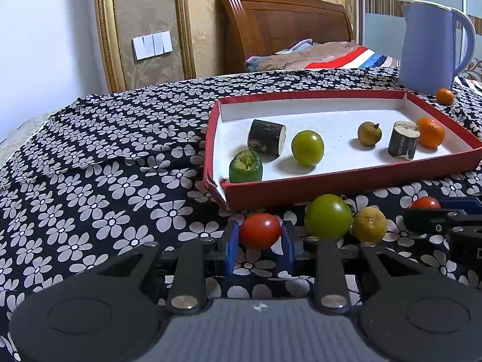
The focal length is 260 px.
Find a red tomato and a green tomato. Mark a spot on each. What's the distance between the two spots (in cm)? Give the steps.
Red tomato: pixel (260, 231), depth ≈ 14.3 cm
Green tomato: pixel (307, 148), depth ≈ 24.0 cm
Difference in the image plane ≈ 7.0 cm
Depth difference = 24.0 − 14.3 = 9.7 cm
Straight-line distance = √(difference in the image plane² + depth difference²) = √(7.0² + 9.7²) = 12.0 cm
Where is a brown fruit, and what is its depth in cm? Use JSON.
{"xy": [369, 133], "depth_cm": 27.4}
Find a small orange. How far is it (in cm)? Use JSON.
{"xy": [444, 96], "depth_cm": 43.0}
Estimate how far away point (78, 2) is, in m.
0.61
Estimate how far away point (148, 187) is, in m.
0.24
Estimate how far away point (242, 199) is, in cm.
19.2
